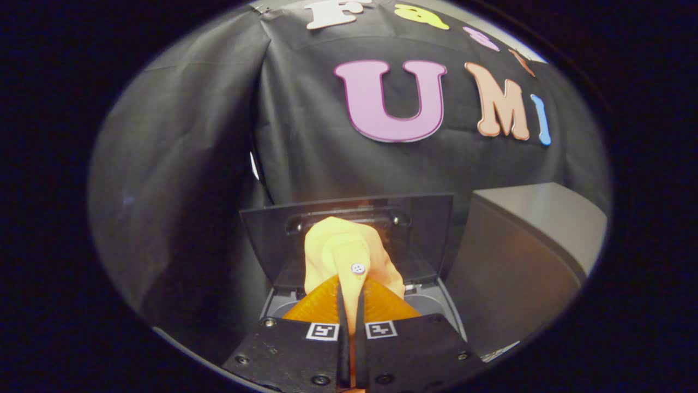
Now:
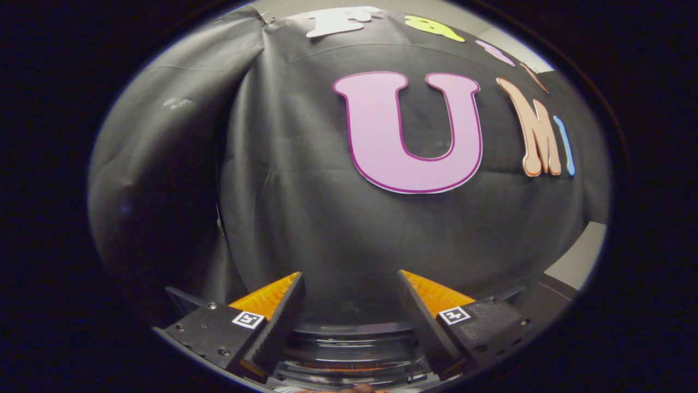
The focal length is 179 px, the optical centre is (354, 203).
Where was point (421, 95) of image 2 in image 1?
[399, 77]
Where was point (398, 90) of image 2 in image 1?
[381, 74]
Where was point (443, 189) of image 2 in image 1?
[413, 139]
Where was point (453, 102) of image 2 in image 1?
[422, 82]
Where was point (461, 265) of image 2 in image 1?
[432, 195]
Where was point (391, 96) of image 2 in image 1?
[377, 78]
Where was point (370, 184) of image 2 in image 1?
[363, 136]
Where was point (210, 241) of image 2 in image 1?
[252, 184]
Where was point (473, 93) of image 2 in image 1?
[440, 75]
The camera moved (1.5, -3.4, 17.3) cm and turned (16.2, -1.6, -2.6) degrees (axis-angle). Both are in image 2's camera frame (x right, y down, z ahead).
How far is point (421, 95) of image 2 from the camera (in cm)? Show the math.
In image 1: (399, 77)
Lens distortion: too large to triangulate
Depth: about 27.8 cm
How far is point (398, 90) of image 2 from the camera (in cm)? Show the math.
In image 1: (381, 74)
Lens distortion: too large to triangulate
Depth: about 28.2 cm
